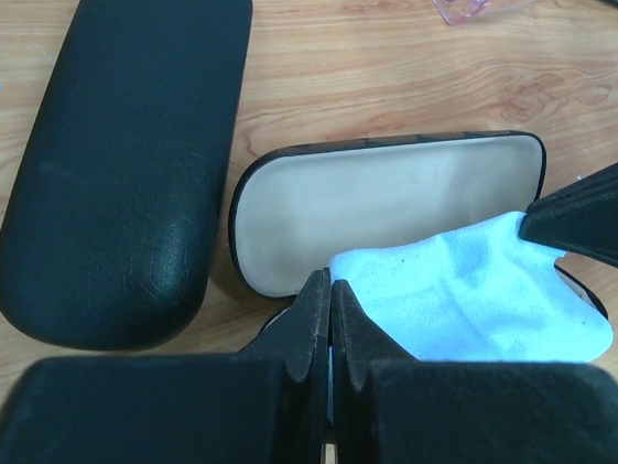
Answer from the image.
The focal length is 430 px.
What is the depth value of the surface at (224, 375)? The camera is 0.03 meters from the surface at (224, 375).
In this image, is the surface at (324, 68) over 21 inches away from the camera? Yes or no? No
